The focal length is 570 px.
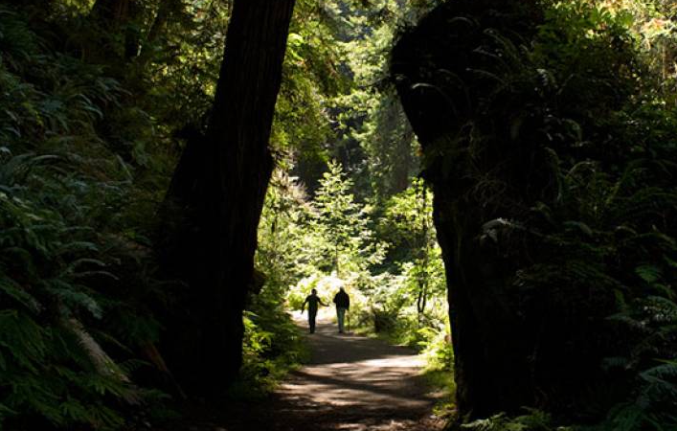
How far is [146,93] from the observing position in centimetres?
1015

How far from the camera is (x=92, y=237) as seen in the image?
17.5ft

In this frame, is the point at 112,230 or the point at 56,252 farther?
the point at 112,230

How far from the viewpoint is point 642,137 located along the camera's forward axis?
5.43 meters

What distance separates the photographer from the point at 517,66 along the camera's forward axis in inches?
235

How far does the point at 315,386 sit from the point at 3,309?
6737 millimetres

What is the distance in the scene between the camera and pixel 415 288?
713 inches

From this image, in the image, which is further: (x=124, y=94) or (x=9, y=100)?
(x=124, y=94)

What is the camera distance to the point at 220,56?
1017cm

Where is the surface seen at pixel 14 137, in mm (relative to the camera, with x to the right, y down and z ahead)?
(-3384, -815, 6098)

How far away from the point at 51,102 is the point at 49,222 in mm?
2888

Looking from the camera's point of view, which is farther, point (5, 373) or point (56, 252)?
point (56, 252)

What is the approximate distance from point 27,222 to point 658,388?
3999 millimetres

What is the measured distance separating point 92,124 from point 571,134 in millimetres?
6490

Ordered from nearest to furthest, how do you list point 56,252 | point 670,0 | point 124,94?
1. point 56,252
2. point 124,94
3. point 670,0

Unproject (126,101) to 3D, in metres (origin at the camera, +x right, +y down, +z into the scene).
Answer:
(-3.56, -1.93, 9.77)

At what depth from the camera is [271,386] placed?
8.54 m

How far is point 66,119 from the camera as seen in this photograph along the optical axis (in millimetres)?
7078

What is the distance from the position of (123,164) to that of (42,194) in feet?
8.05

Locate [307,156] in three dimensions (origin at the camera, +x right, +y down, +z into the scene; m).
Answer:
(-0.65, -1.26, 12.23)

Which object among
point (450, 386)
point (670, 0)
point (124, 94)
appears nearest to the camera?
point (450, 386)

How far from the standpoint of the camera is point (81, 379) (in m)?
3.87

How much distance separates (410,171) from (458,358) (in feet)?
128
